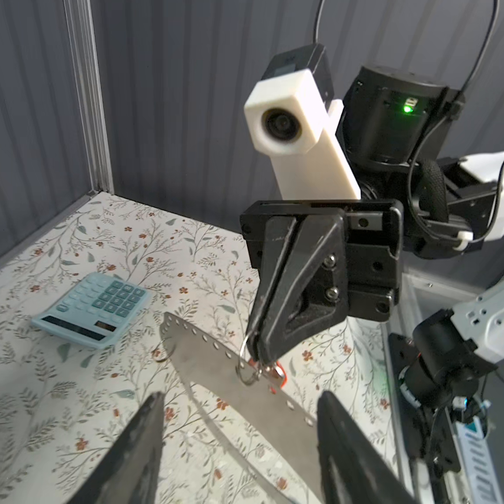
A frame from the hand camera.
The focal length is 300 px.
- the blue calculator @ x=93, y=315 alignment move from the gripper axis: left: 226 mm, down: 224 mm
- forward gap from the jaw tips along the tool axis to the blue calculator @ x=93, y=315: 313 mm
